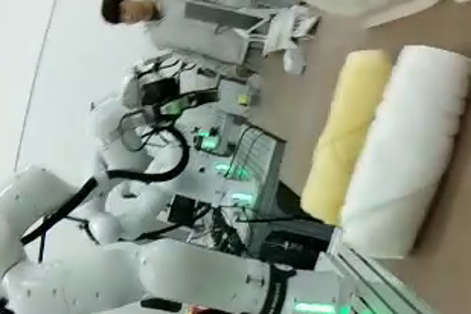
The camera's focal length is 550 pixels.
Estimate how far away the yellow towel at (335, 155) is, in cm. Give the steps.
Actual size ≈ 22.3 cm
Endpoints: (315, 215), (373, 50)
Size in the image = sqrt((373 - 315)^2 + (215 - 50)^2) = 175 px
Depth = focal length * actual size / size in the image = 550 * 22.3 / 175 = 70.1 cm
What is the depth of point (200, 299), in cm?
101.2
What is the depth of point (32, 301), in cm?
89.1
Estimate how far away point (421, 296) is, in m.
0.52
